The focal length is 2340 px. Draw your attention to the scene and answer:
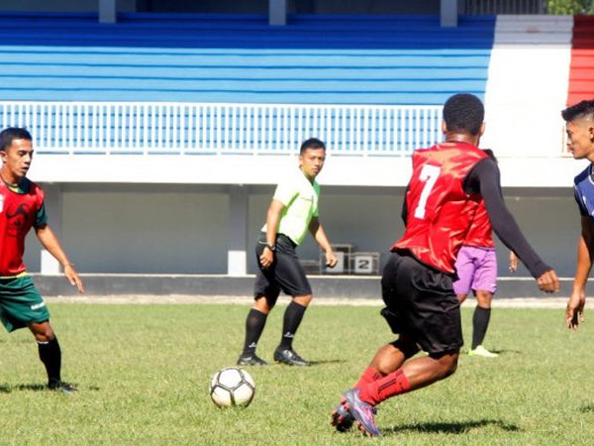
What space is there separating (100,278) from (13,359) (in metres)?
20.4

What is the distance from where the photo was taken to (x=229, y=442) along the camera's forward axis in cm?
1262

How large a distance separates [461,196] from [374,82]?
122 ft

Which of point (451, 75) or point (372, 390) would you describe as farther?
point (451, 75)

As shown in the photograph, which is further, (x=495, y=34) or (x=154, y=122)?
(x=495, y=34)

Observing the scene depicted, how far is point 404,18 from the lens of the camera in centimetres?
5452

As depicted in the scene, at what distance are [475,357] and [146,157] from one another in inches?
832

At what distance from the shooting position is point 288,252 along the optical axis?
21.2 metres

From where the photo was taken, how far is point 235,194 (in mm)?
44632

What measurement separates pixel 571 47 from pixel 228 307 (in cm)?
1699

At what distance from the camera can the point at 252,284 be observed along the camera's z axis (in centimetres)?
4179

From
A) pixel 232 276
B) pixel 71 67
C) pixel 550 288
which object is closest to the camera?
pixel 550 288

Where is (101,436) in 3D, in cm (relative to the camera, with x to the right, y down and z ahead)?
(-108, 118, 1299)

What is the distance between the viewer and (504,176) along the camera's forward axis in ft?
137

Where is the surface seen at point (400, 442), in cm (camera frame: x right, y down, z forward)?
(55, 117, 1244)

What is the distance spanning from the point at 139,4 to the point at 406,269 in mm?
45913

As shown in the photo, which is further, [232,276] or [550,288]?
[232,276]

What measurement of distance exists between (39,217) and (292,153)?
25805 mm

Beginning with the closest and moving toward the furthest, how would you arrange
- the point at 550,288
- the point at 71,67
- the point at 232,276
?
the point at 550,288 < the point at 232,276 < the point at 71,67

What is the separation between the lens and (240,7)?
58.6 m

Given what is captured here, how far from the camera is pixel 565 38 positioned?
174ft

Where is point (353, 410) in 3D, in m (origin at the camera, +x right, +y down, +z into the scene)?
(0.31, 1.02, 12.76)

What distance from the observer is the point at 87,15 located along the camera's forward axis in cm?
5566
